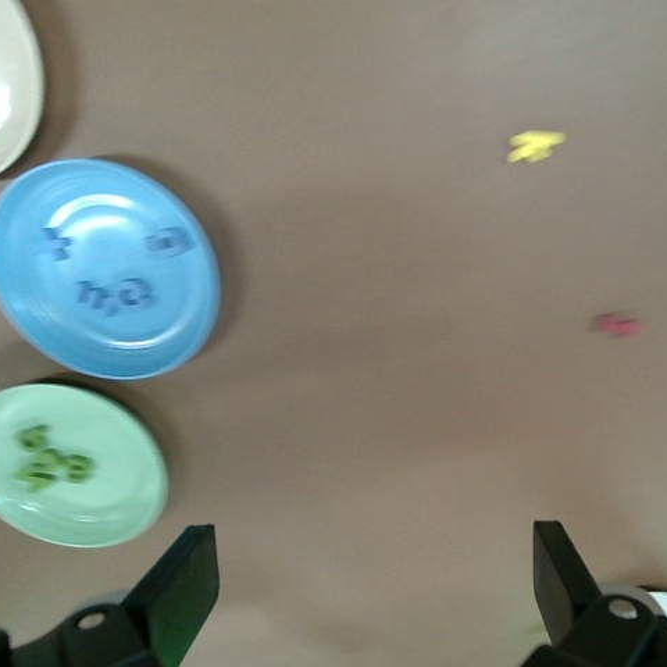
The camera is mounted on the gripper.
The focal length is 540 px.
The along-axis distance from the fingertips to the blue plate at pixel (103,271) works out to 33.7 cm.
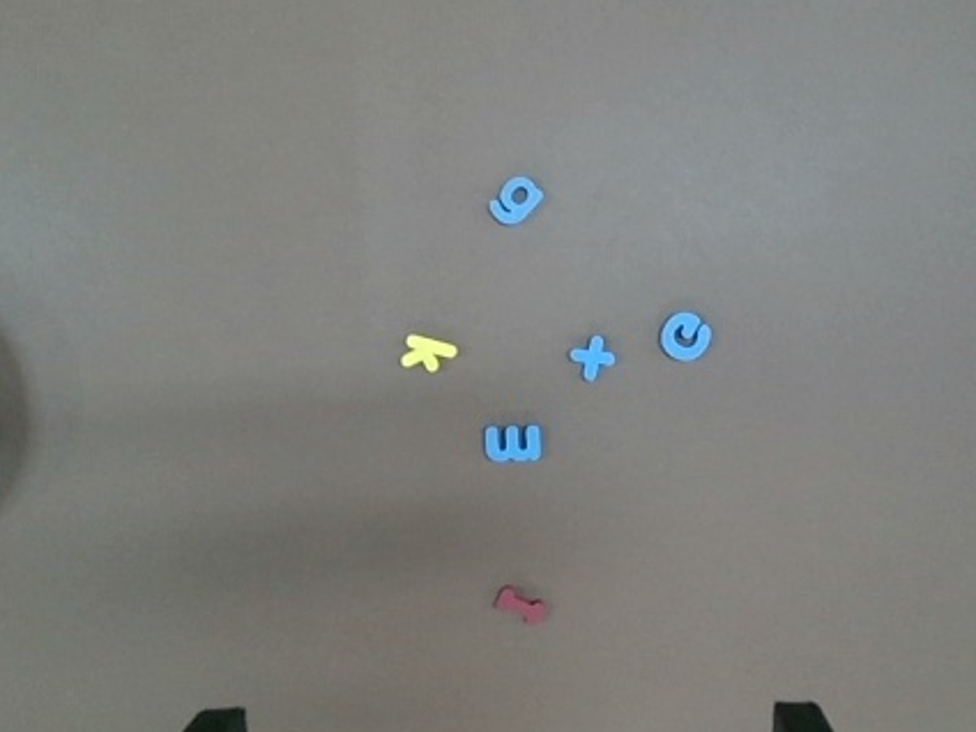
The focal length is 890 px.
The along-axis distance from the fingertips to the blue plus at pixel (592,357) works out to 43.4 cm.
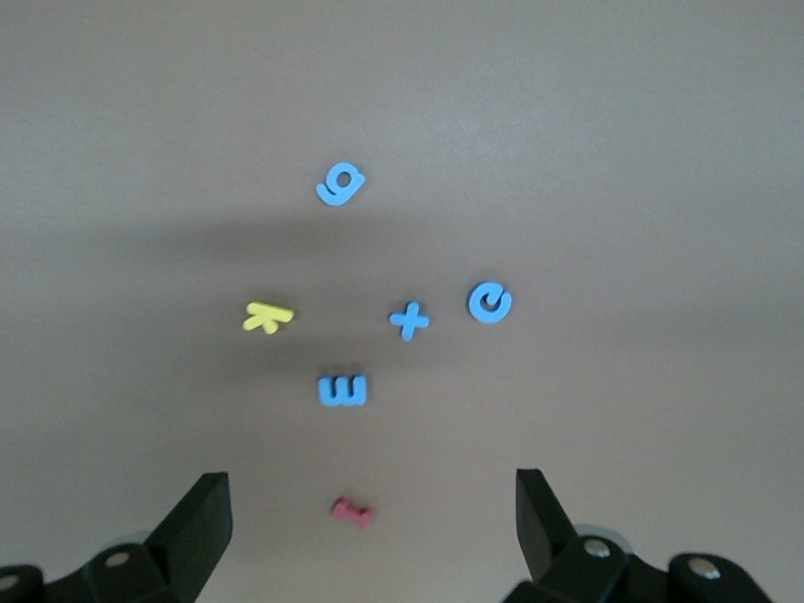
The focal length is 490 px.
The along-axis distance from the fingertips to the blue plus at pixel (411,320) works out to 21.3 cm.
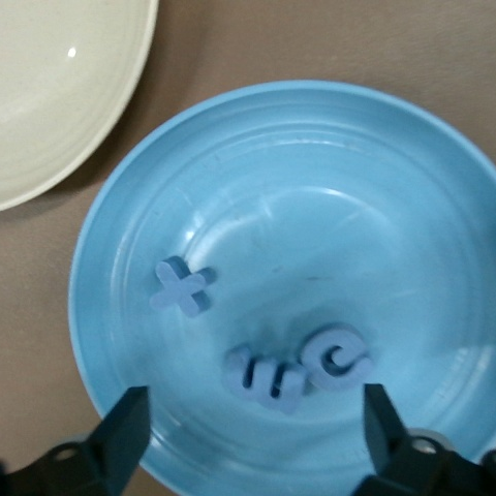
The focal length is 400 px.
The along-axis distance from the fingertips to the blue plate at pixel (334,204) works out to 2.3 cm.
